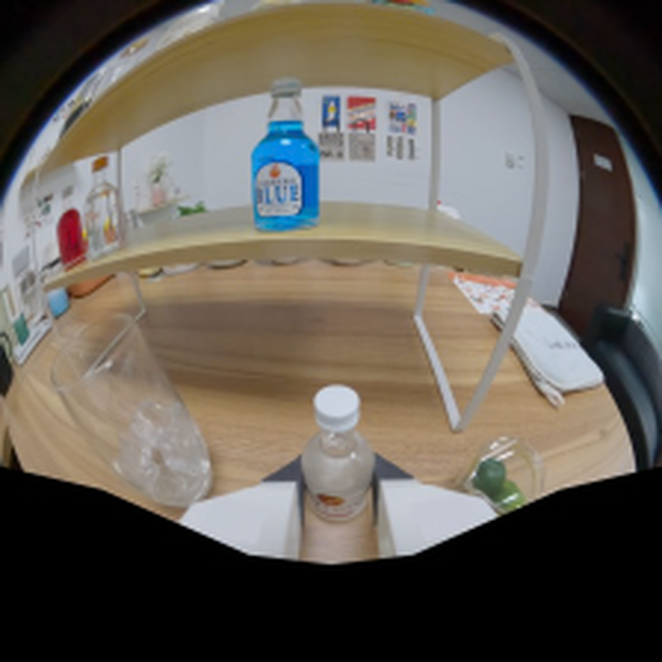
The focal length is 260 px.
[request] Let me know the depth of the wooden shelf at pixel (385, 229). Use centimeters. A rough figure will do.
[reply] about 14 cm
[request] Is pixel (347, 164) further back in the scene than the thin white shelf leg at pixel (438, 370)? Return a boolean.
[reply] true
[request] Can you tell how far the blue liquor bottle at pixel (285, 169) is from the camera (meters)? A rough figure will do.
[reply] about 0.11 m
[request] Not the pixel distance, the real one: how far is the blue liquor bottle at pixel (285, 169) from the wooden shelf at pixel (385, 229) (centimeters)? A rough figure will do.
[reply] about 7 cm
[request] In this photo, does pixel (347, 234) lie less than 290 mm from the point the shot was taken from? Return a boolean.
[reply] true
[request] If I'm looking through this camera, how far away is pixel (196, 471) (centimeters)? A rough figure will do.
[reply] about 13 cm
